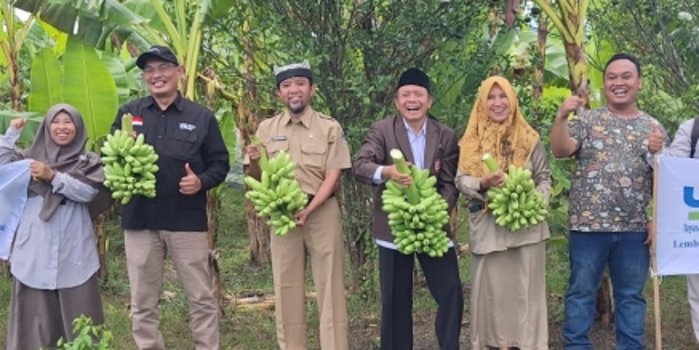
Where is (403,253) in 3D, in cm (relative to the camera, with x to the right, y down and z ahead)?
(32, 46, 478)

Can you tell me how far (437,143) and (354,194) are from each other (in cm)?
178

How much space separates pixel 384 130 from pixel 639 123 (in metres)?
1.47

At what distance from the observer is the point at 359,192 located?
654cm

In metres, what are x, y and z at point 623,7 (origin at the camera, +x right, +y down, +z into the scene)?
(2.02, -1.23, 6.07)

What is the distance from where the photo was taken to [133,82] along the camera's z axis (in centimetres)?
826

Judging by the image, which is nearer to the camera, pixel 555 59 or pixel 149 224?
pixel 149 224

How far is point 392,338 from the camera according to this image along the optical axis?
493 cm

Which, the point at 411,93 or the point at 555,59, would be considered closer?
the point at 411,93

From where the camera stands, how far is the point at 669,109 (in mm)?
5750

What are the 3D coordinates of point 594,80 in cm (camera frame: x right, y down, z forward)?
(231, -89, 774)

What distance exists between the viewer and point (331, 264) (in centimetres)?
493

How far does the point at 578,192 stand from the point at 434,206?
2.91 ft

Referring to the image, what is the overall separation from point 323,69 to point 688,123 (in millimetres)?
2527

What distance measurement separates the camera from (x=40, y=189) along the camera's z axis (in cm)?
495

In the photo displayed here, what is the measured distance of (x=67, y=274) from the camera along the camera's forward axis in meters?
4.91

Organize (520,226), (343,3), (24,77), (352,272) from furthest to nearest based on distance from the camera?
1. (24,77)
2. (352,272)
3. (343,3)
4. (520,226)

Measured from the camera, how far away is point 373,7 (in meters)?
5.96

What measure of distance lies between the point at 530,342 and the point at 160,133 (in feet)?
8.20

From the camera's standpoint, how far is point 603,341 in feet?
20.6

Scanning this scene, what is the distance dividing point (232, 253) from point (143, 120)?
570 centimetres

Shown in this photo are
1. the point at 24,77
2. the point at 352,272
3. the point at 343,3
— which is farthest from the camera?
the point at 24,77

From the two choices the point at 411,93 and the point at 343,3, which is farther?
the point at 343,3
